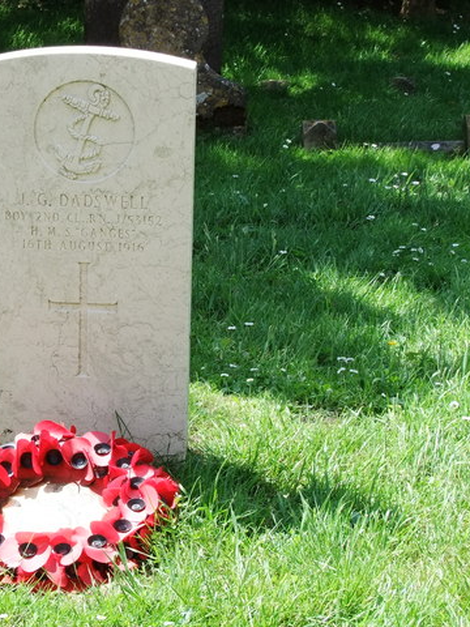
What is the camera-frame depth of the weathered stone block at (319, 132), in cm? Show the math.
Edge pixels: (301, 134), (337, 134)
Real size across the view: about 24.5 cm
Size in the image = 337 - 301 = 36 px
Focal length: about 1090 px
Depth = focal length * real size / size in the image = 1090 * 24.5 / 36 = 741.8 cm
